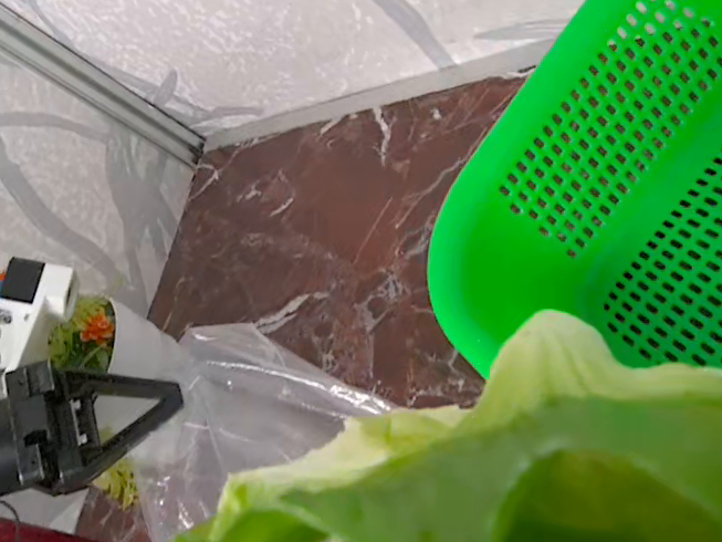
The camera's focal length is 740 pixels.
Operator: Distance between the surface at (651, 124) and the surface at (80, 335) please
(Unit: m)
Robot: 0.430 metres
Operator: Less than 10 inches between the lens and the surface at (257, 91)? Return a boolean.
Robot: False
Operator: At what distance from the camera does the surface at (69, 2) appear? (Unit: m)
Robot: 0.700 metres
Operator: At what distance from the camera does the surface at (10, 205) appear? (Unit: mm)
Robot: 765 millimetres
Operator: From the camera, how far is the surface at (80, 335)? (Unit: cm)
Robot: 57.7 centimetres
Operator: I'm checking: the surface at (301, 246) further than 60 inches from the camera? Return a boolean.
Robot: False
